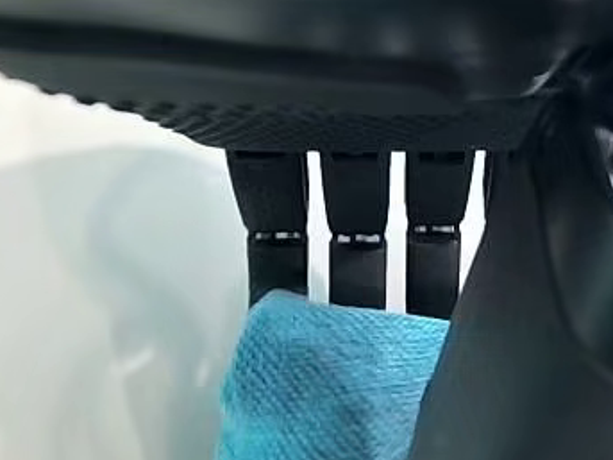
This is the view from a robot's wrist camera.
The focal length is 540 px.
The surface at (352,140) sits 0.09 m from the camera.
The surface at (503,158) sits 0.09 m from the camera.
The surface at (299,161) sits 0.12 m from the camera.
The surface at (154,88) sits 0.07 m from the camera.
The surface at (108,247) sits 0.19 m from the camera.
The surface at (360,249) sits 0.14 m from the camera.
